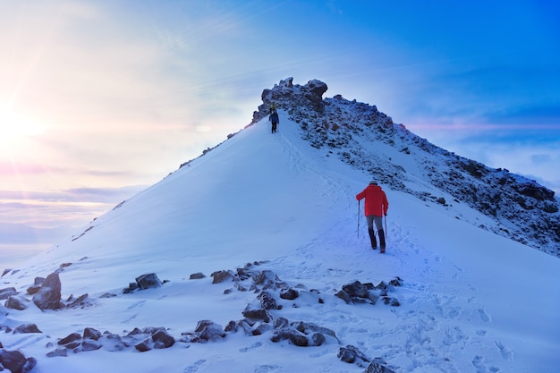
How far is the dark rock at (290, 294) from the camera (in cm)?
673.4
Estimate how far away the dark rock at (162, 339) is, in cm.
469.9
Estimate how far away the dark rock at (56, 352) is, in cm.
417.2
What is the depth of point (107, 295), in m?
7.688
